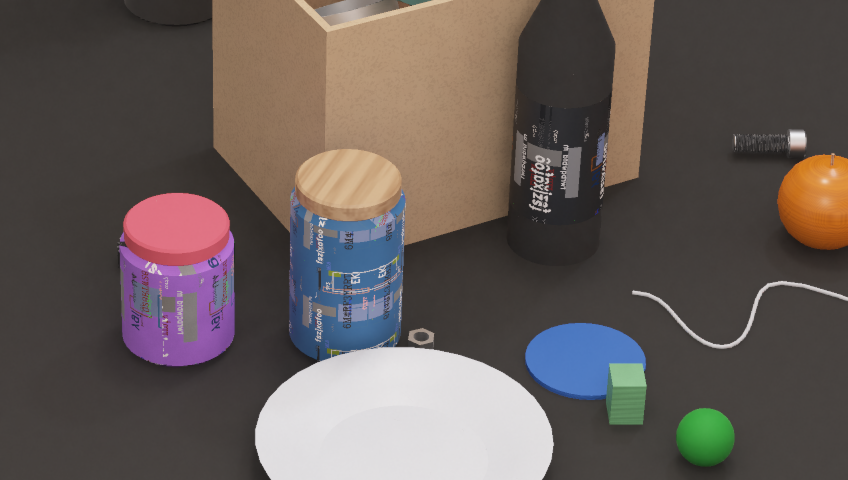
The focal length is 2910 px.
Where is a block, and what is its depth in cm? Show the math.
Pixel: (626, 393)
Endpoints: (626, 363), (626, 424)
Size in the image = 424 - 363 = 61 px
Physical size: about 4.6 cm
Depth = focal length * physical size / size in the image = 2910 * 4.6 / 61 = 219.4 cm
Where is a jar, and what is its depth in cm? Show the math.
Pixel: (346, 254)
Endpoints: (346, 352), (348, 149)
Size in the image = sqrt((348 - 346)^2 + (352 - 149)^2) = 203 px
Physical size: about 15.4 cm
Depth = focal length * physical size / size in the image = 2910 * 15.4 / 203 = 220.8 cm
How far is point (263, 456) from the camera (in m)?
2.096
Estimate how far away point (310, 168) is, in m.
2.179
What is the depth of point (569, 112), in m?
2.262
